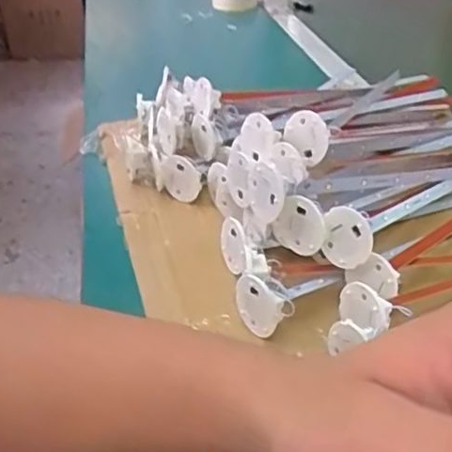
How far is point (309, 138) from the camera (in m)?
0.453
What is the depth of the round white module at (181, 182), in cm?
52.2
